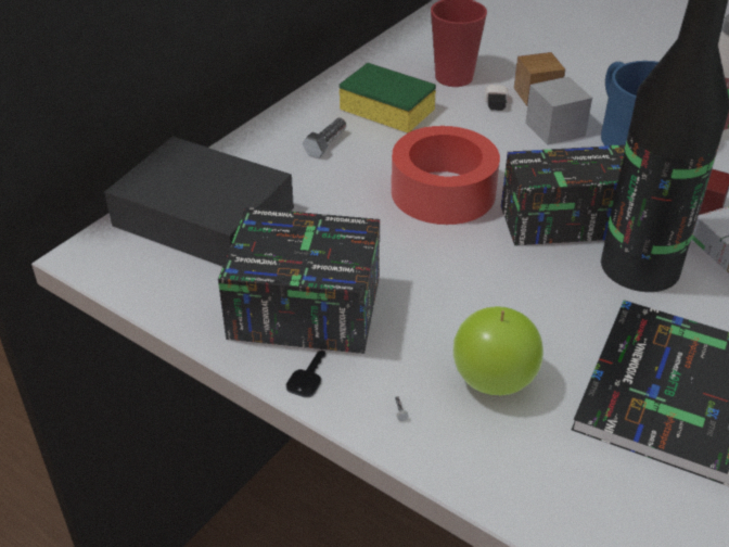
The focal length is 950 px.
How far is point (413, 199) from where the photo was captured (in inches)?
37.79

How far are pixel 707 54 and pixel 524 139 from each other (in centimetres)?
34.6

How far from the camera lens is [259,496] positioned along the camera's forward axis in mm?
1624

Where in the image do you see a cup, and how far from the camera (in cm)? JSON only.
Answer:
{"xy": [457, 39], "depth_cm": 112.2}

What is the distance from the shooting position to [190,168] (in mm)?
963

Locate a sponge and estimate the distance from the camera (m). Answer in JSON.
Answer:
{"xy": [387, 97], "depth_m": 1.087}

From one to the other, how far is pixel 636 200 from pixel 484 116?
32.6 cm

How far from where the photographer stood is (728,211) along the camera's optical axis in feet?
3.079

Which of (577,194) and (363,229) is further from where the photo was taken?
(577,194)

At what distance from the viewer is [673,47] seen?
76.8 centimetres

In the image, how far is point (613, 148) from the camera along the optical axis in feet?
3.109

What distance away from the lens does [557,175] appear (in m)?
0.913

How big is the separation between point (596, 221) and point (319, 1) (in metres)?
0.542

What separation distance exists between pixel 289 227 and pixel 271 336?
99 millimetres

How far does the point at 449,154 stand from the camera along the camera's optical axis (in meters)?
1.021

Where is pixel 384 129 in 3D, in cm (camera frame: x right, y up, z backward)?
(2.3, 16.7, -110.1)

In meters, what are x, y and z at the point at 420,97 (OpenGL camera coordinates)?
(0.064, 0.202, -1.087)
